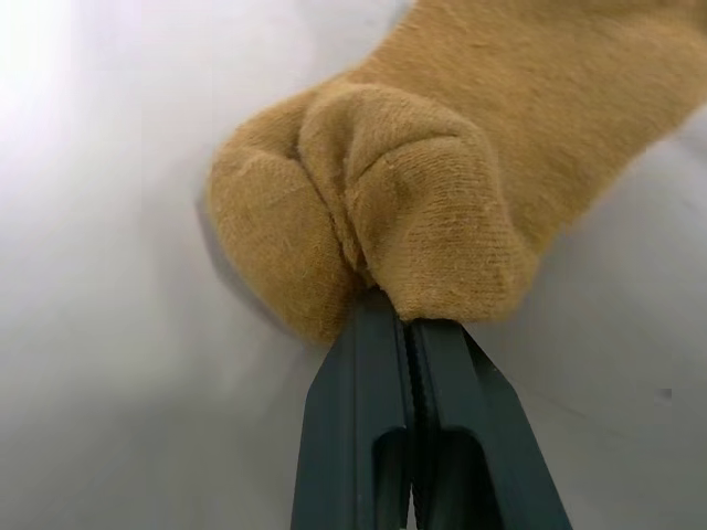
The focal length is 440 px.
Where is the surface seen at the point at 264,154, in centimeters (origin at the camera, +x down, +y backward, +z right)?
(-2.6, -10.1, -2.1)

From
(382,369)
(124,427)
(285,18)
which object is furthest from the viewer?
(285,18)

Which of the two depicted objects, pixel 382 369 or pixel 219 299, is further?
pixel 219 299

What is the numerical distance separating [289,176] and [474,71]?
62 millimetres

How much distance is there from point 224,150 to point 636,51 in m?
0.117

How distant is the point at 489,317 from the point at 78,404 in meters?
0.087

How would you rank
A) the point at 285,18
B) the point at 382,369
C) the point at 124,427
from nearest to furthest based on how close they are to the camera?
the point at 382,369, the point at 124,427, the point at 285,18

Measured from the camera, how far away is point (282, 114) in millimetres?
108

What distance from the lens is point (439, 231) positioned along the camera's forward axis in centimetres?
7.7

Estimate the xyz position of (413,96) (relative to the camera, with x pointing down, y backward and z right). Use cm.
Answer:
(-3.6, -9.1, 1.2)

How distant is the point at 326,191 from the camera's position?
0.094 m

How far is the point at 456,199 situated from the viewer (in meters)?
0.078

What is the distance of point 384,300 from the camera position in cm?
8.2

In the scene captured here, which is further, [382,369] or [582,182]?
[582,182]

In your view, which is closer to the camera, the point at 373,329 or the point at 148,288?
the point at 373,329

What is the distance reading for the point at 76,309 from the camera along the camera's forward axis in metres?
0.102

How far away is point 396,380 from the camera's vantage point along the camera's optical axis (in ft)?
0.211

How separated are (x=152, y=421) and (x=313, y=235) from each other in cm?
5.2

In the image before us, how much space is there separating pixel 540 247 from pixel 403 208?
0.037 m

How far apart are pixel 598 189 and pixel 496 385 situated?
67 mm

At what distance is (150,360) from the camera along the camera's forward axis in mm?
97

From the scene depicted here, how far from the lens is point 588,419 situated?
93 mm

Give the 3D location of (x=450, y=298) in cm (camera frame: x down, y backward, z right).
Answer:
(0.5, -7.4, 1.6)
